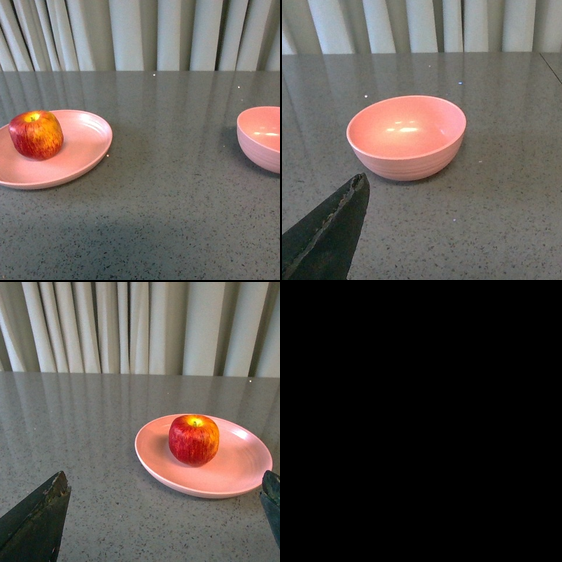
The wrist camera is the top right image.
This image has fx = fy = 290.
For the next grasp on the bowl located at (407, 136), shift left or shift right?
left
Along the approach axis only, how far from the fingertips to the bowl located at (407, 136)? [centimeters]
24.5
